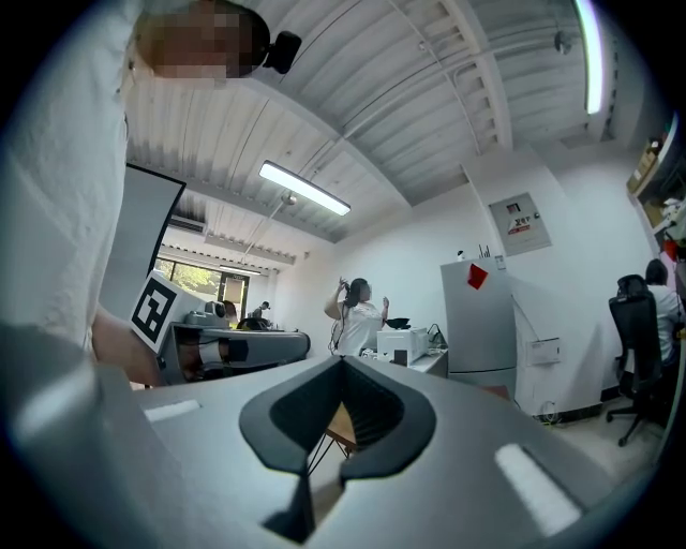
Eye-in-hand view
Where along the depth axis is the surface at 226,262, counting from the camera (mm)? 4441 millimeters from the camera.
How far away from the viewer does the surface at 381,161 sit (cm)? Close to 175.6 centimeters.
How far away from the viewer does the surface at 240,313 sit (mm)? Estimated at 4685 millimeters.
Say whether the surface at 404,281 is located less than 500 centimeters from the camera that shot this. Yes.
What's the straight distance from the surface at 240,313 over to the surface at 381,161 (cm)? Roughly 554.9 centimeters in a straight line.
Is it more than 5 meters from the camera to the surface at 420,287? No.
